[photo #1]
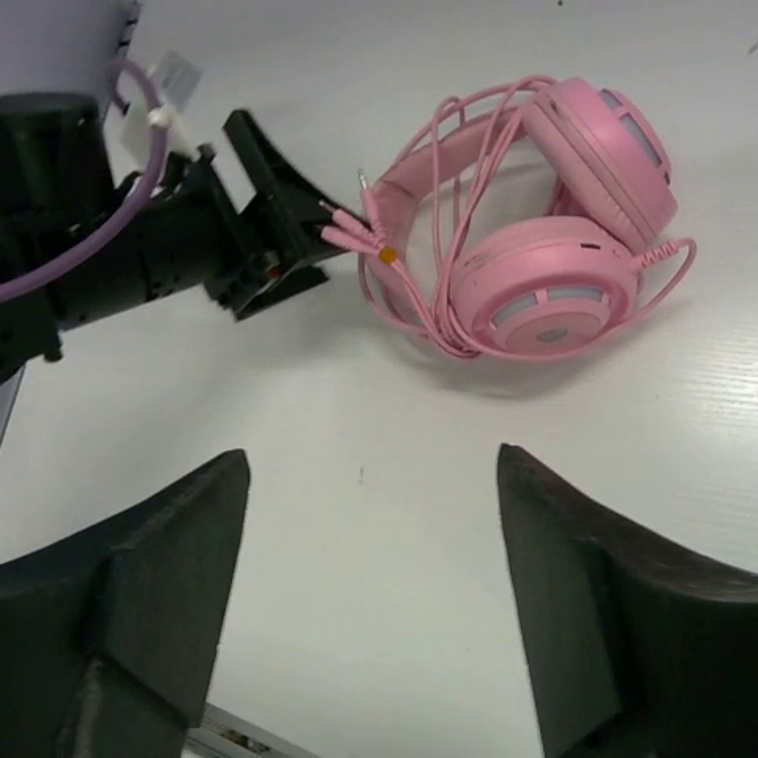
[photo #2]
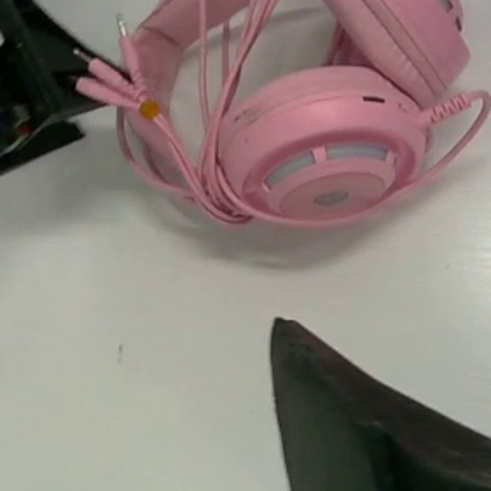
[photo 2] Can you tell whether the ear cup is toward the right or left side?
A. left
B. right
B. right
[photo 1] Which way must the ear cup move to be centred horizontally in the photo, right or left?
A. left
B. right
A. left
